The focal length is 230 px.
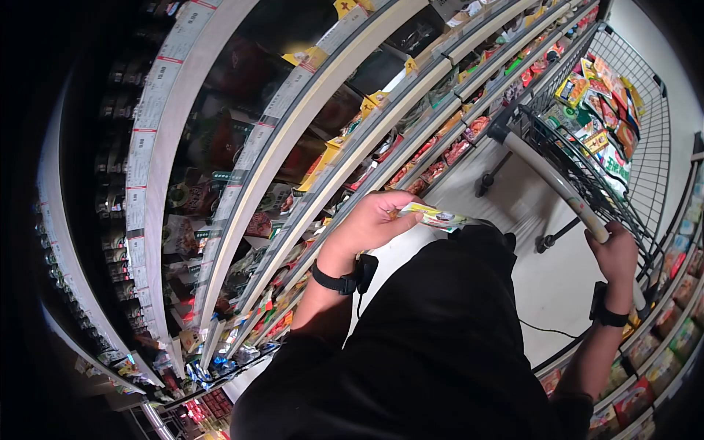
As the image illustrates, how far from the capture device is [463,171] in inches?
47.00

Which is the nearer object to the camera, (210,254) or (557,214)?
(210,254)

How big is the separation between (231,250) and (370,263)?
340mm

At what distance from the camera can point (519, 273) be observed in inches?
44.40

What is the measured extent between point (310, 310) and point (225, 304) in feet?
2.374

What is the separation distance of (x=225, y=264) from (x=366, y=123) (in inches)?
19.22

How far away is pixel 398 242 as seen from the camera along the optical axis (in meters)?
1.399

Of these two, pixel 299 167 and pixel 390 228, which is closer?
pixel 390 228

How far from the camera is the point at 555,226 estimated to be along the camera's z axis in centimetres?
101.8

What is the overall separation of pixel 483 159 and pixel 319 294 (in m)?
1.190

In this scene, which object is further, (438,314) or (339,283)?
(339,283)

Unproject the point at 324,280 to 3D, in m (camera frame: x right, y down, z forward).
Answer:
(-0.082, 0.080, 0.331)

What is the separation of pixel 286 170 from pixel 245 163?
17.9 centimetres

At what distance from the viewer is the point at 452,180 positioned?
1.256m

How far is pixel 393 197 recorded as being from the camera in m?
0.293

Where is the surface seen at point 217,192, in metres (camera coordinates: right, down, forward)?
(-0.317, -0.069, 0.360)

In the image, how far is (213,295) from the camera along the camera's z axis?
0.525m

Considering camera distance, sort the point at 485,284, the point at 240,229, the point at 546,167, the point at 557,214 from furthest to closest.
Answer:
the point at 557,214, the point at 240,229, the point at 485,284, the point at 546,167

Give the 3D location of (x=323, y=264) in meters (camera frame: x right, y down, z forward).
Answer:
(-0.081, 0.056, 0.328)

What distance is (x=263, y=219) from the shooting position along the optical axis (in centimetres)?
59.0

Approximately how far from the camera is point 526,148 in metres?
0.277

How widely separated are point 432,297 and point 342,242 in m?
0.151

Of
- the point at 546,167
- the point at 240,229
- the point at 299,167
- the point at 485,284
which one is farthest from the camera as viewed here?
the point at 299,167
